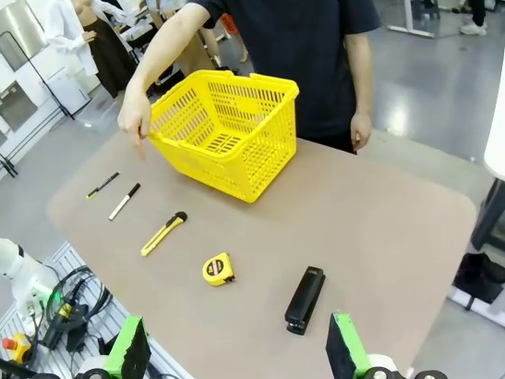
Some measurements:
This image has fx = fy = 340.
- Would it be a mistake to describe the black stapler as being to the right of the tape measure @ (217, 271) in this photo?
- no
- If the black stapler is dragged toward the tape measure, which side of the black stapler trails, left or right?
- right
